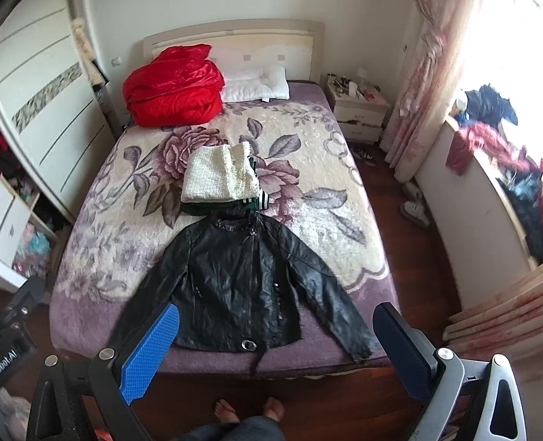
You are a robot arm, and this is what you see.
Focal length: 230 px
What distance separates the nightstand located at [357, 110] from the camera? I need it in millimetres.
The camera is separated from the nightstand located at [357, 110] by 1479 mm.
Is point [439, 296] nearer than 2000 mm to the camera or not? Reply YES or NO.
YES
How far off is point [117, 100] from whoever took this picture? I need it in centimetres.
Point [117, 100] sits 154.2 cm from the camera.
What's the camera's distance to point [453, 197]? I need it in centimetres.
Point [453, 197] is at a depth of 105.8 cm.
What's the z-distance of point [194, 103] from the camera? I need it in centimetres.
Point [194, 103] sits 108.7 cm from the camera.
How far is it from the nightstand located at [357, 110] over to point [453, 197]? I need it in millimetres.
A straight line from the nightstand located at [357, 110] to point [453, 197] would be 910 mm long.
